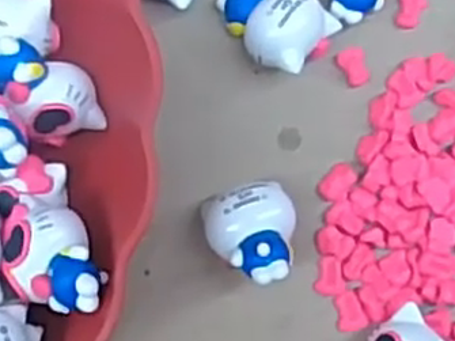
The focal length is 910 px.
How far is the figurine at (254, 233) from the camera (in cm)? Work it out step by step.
Edges: (261, 182), (261, 285)
Physical span ≈ 3.0 cm
Apparent span = 285 − 182 = 103 px
Depth = focal length × physical span / apparent span = 910 × 3.0 / 103 = 26.5 cm
